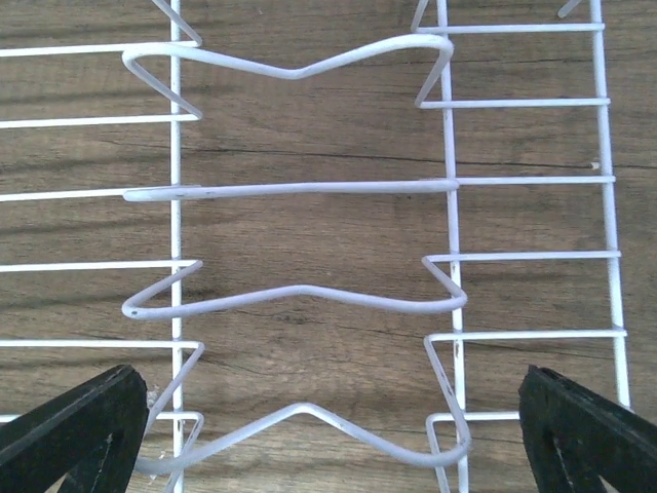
Depth estimate for the spot at pixel (61, 37), please. In centimeters, please. 19 centimetres
8 centimetres — is the spot at pixel (95, 220) closer than that to the camera? (yes/no) no
What's the range from the camera to the spot at pixel (253, 37), in centimeters? 19 centimetres
how far away is the spot at pixel (623, 44) from the spot at pixel (253, 37)
In centimeters, please. 17 centimetres
Please report the distance between the lens and the spot at pixel (623, 44). In centimeters, please. 18 centimetres
distance from camera to the spot at pixel (200, 442), in centimeters? 17 centimetres
Length of the straight line joining the spot at pixel (228, 357) and the spot at pixel (186, 256), in centimeters? 5 centimetres
